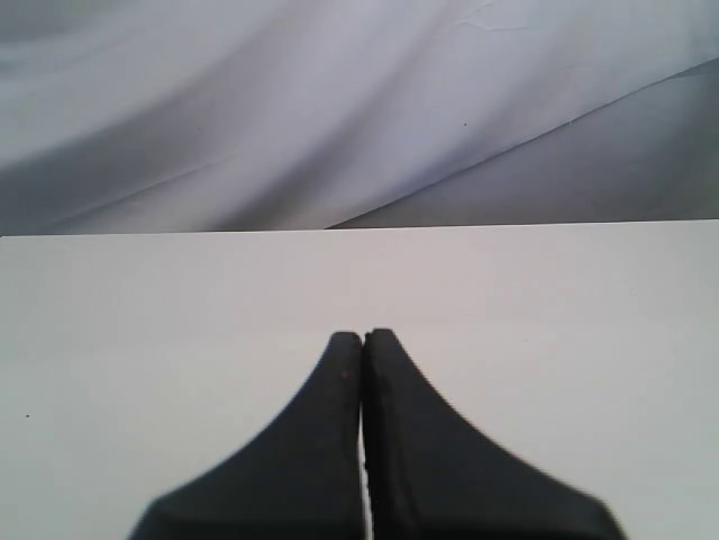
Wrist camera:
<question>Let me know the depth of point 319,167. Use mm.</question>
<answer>Its depth is about 908mm.</answer>
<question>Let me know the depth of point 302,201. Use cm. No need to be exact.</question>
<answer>I'd estimate 93cm.</answer>
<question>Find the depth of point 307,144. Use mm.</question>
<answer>About 892mm.</answer>
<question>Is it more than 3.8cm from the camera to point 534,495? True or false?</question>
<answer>true</answer>
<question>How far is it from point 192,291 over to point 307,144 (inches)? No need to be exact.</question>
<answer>Roughly 15in in a straight line.</answer>
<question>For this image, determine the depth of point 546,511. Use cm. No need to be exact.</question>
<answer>Roughly 5cm.</answer>
